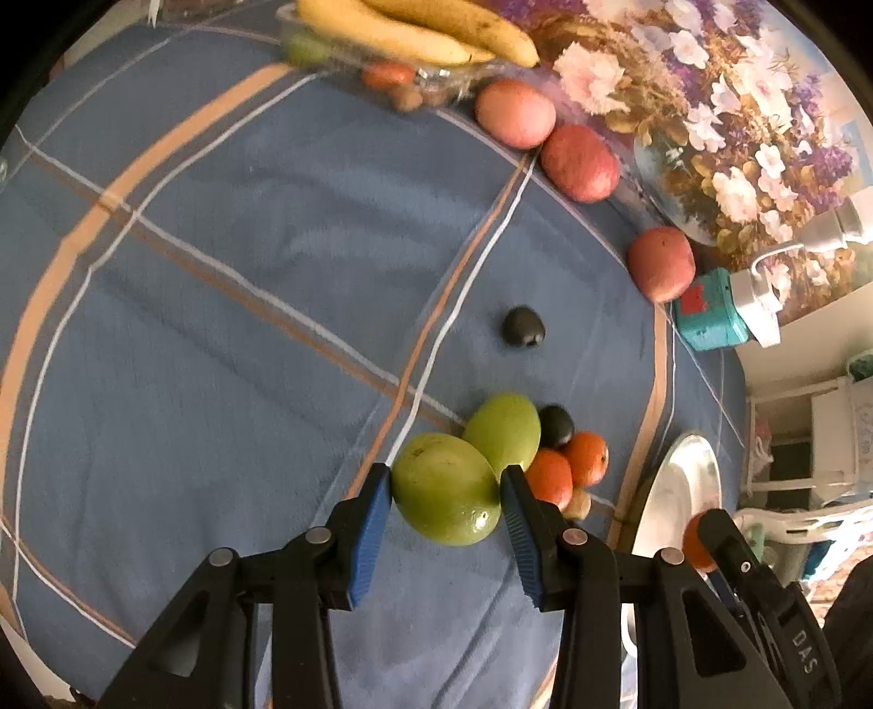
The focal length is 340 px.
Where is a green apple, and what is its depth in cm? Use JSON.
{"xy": [443, 486], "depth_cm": 10.5}
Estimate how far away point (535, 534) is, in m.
0.07
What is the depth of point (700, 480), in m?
0.28
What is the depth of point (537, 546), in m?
0.07
